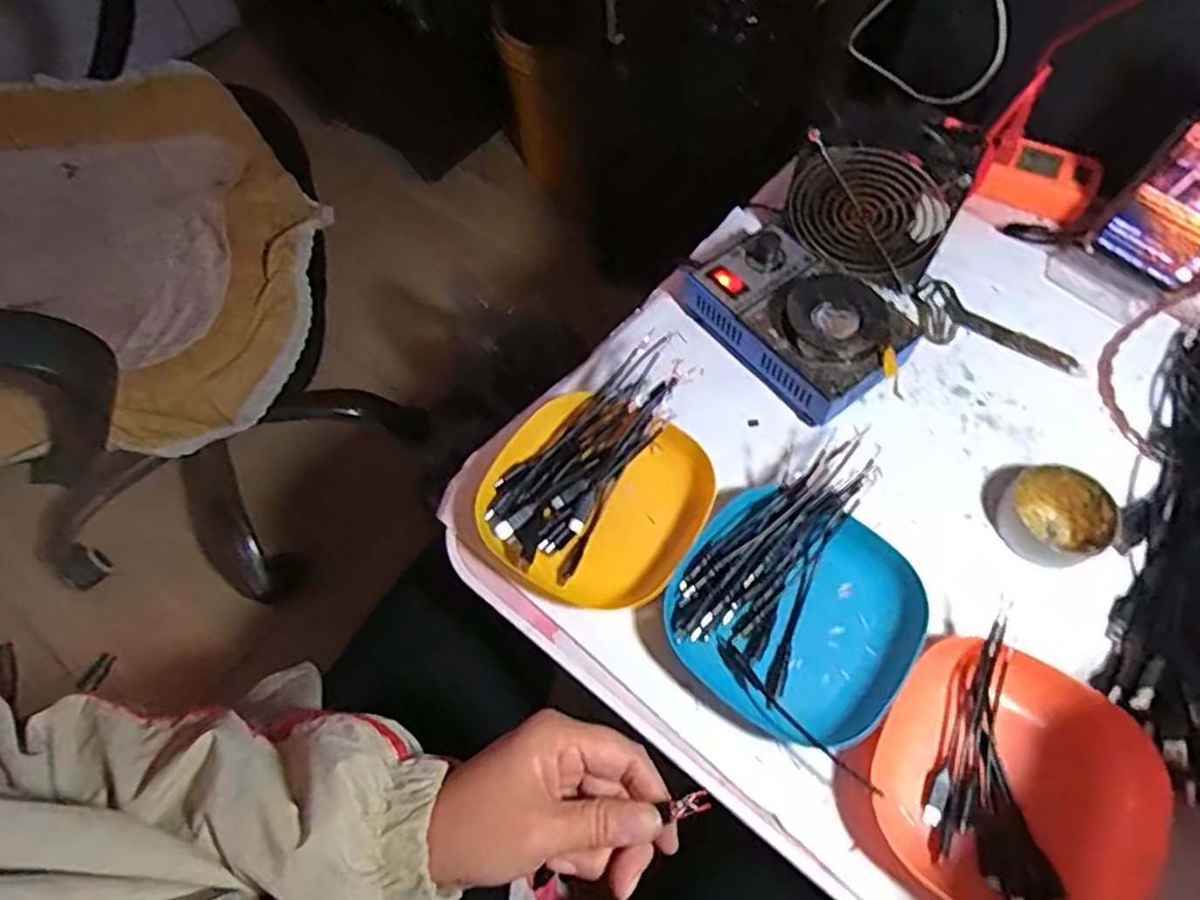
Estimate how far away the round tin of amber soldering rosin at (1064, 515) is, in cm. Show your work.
Edge pixels: (993, 515), (1119, 515)
Actual size: about 8.2 cm
Size in pixels = 1119 - 993 = 126 px
Focal length: about 700 px
Depth = focal length * actual size / size in pixels = 700 * 8.2 / 126 = 45.6 cm
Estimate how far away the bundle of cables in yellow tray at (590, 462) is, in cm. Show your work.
Edge pixels: (665, 336), (512, 568)
Actual size: about 19.1 cm
Size in pixels = sqrt((665 - 512)^2 + (568 - 336)^2) = 278 px
Depth = focal length * actual size / size in pixels = 700 * 19.1 / 278 = 48.1 cm
